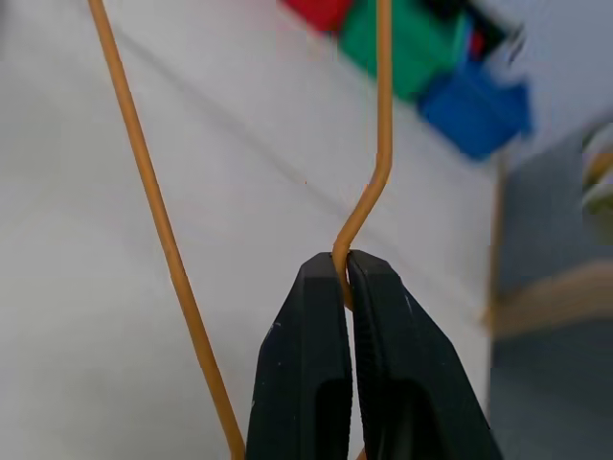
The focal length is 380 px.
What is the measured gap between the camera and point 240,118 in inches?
11.90

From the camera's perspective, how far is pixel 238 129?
0.966 ft

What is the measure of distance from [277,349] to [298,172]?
10.01 inches

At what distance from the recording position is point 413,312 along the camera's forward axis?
0.071 metres

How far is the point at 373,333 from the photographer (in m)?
0.067

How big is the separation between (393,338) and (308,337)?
0.048 feet

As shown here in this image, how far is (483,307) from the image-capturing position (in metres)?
0.372

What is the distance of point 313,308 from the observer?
0.228ft

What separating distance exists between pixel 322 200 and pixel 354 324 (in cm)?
23.5

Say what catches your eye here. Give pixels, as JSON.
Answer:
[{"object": "wire hanger", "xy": [160, 224]}]

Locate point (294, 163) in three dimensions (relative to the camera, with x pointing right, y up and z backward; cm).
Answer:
(-0.7, 5.5, -31.2)

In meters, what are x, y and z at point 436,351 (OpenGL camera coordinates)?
(0.023, -0.021, -0.064)

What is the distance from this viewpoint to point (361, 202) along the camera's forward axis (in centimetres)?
10.2

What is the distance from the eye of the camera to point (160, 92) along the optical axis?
10.40 inches

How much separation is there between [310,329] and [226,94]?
280 millimetres
